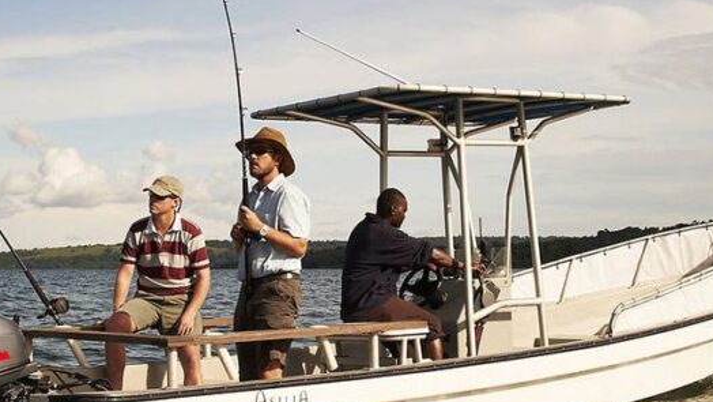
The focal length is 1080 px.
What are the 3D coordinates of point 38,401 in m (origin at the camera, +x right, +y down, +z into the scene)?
(-2.24, 1.41, 7.47)

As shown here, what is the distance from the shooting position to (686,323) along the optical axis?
11466 mm

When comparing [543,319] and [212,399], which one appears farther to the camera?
[543,319]

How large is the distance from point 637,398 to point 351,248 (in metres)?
3.70

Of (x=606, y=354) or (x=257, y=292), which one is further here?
(x=606, y=354)

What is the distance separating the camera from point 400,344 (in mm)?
9400

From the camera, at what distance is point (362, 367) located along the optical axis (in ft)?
33.4

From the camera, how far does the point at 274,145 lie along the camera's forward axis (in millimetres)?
8246

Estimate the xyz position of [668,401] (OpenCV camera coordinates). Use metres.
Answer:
(3.29, 2.12, 11.71)

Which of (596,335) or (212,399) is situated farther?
(596,335)

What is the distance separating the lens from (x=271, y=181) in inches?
326

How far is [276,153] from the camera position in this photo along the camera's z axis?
832 cm

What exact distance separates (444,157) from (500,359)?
7.78ft

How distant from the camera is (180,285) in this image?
28.0 feet

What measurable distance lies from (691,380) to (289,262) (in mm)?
5633

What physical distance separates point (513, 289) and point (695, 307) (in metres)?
2.02

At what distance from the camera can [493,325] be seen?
10.6 m

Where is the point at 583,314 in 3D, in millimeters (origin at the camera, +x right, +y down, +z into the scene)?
(2739, 1376, 13395)

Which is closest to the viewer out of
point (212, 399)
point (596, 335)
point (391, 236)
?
point (212, 399)

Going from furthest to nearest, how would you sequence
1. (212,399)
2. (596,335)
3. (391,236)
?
(596,335) > (391,236) > (212,399)

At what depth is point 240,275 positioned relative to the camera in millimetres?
8722

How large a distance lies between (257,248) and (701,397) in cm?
616

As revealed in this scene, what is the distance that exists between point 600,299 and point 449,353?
4063 mm
